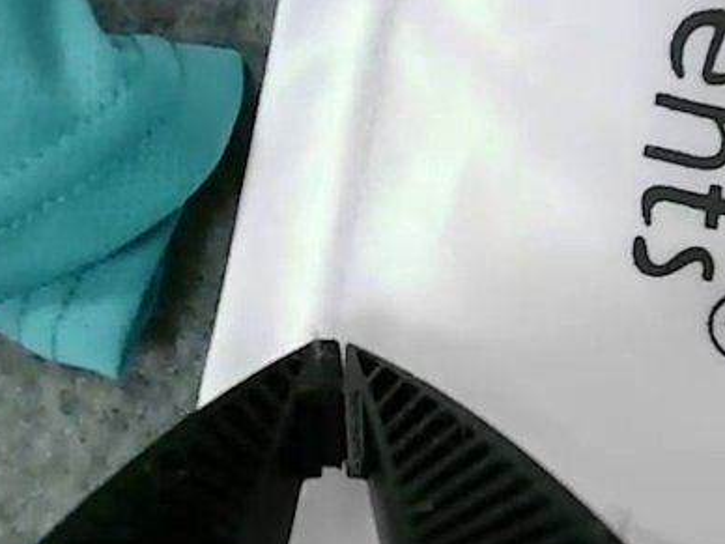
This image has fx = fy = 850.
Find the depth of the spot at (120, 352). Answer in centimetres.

13.3 cm

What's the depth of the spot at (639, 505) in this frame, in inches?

5.4 in

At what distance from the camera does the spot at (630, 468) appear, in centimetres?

13.7 cm

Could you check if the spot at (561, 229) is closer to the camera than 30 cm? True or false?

true

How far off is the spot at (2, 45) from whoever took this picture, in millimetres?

107 mm

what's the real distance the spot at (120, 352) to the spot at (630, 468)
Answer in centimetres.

8.2 cm

